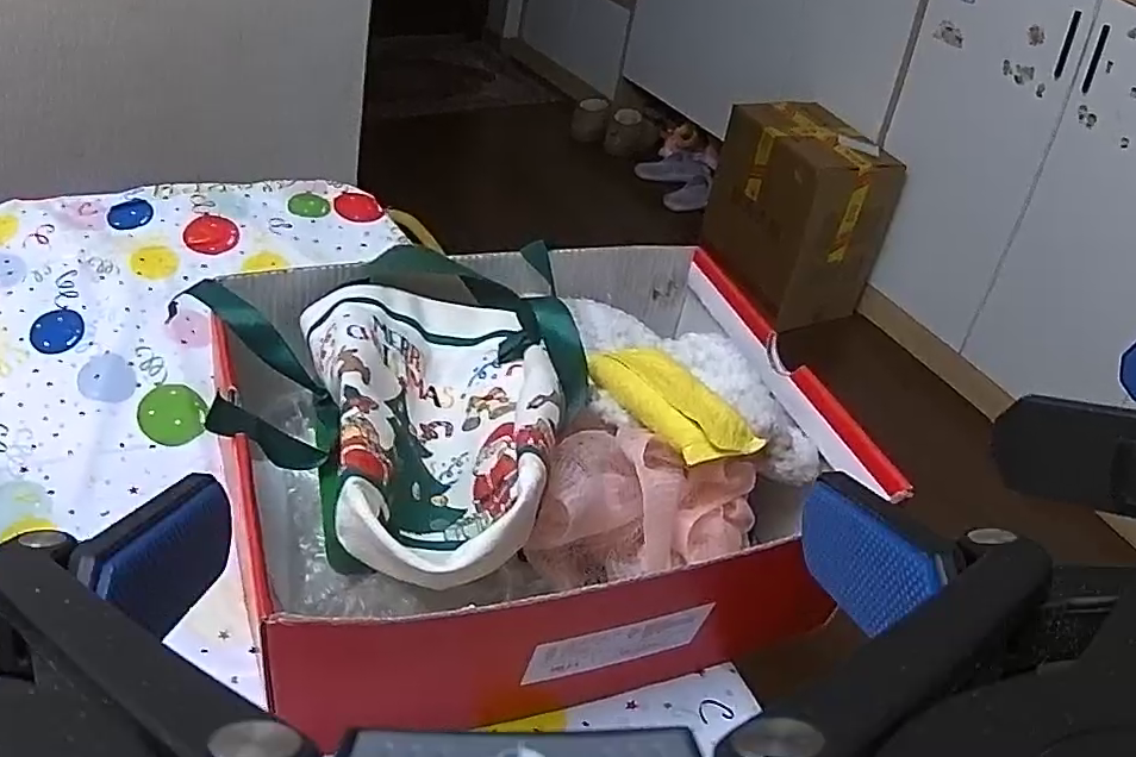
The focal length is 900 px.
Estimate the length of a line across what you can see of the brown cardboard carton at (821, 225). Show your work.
True size ≈ 41.0 cm
Edges: (712, 190), (882, 245)
Apparent size = √((882 − 712)² + (245 − 190)²) = 179 px
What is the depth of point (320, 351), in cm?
37.6
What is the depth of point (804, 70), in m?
2.052
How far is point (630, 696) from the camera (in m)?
0.363
